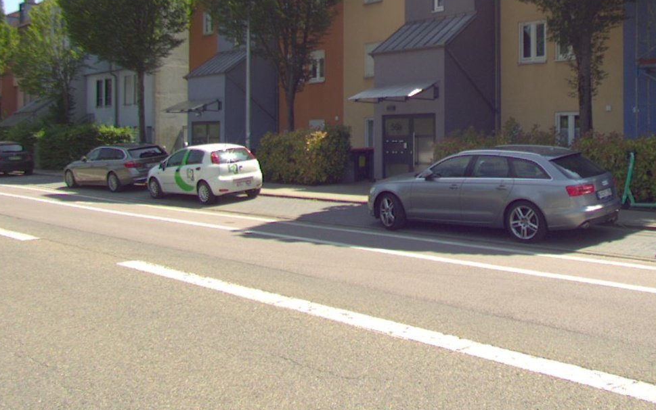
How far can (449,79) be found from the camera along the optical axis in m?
18.8

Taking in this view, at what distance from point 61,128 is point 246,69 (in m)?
12.4

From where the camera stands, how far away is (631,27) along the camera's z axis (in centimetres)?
1687

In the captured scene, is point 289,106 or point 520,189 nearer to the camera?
point 520,189

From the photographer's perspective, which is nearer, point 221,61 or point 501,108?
point 501,108

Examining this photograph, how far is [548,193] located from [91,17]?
25.4 meters

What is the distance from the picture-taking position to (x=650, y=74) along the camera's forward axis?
16533 millimetres

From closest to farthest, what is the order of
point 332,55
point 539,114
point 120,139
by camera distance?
point 539,114, point 332,55, point 120,139

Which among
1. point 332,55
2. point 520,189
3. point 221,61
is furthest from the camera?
point 221,61

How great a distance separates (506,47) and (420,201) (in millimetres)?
9754

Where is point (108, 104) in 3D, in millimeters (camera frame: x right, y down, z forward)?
(-12160, -5548, 39185)

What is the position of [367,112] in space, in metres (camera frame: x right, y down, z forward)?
(1.50, -3.29, 24.64)

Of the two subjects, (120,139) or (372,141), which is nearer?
(372,141)

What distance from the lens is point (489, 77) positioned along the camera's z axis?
20070 mm

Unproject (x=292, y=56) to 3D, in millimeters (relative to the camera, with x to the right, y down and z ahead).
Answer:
(-1181, -4966, 23102)

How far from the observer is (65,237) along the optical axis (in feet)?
35.7

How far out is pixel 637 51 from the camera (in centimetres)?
1682

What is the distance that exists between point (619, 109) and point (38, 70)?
29.6m

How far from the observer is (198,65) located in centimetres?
3322

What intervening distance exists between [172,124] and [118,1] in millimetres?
8265

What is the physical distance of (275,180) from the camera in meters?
22.1

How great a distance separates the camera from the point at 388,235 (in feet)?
40.2

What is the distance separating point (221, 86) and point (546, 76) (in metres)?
13.5
